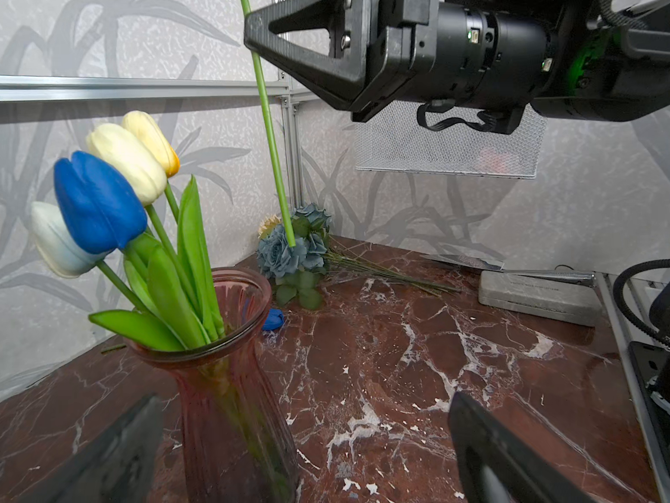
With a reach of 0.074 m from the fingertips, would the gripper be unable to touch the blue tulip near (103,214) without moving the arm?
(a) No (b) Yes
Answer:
b
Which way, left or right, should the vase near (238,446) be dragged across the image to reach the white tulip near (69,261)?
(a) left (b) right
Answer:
a
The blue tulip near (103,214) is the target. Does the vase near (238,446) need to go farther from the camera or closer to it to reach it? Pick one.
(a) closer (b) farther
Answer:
a
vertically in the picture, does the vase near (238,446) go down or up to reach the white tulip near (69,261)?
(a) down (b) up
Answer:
b
